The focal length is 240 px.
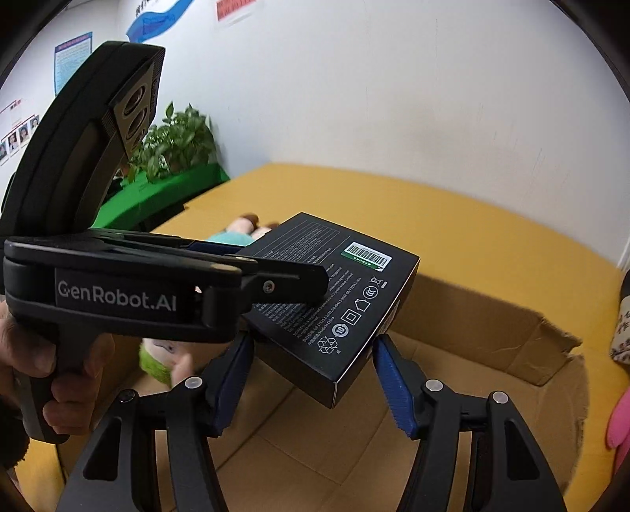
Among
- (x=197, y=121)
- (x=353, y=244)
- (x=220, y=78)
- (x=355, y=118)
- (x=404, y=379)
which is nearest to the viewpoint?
(x=404, y=379)

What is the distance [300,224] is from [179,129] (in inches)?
41.13

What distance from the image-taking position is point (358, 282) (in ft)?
0.418

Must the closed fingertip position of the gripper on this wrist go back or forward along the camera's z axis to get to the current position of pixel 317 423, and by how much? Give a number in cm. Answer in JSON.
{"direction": "forward", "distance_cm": 5.4}

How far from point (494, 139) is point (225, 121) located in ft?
3.228

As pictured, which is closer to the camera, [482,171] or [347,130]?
[482,171]

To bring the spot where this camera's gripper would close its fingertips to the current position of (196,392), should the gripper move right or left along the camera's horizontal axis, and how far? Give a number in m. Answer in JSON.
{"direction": "left", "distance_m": 0.040}

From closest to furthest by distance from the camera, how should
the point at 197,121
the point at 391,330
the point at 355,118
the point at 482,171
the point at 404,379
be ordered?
the point at 404,379
the point at 391,330
the point at 482,171
the point at 355,118
the point at 197,121

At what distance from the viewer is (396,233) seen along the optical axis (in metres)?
0.407

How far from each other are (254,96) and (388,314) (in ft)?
2.985

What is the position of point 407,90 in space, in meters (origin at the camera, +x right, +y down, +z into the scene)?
(0.242, -0.457, 0.447)

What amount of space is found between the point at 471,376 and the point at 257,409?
0.215 meters

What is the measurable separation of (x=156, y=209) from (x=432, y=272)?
1044mm

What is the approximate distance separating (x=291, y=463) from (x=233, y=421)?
0.220ft

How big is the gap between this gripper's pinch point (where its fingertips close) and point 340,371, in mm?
38

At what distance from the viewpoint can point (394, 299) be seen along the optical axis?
0.118m

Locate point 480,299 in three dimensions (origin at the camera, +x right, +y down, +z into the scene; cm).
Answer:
(15.0, 2.4, 17.6)

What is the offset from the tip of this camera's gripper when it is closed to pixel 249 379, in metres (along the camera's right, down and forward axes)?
(-0.063, 0.071, 0.092)

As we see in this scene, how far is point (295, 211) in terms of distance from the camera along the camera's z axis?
1.651 feet

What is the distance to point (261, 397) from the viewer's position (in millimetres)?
206

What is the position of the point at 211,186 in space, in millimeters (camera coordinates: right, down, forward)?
(-481, -415, 1046)

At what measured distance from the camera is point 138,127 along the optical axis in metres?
0.090

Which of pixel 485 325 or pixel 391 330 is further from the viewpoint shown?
pixel 391 330

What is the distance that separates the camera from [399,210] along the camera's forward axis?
47.5 cm

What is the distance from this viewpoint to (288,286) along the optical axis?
0.100 m

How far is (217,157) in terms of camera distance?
101.0 cm

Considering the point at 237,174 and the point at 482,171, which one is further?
the point at 237,174
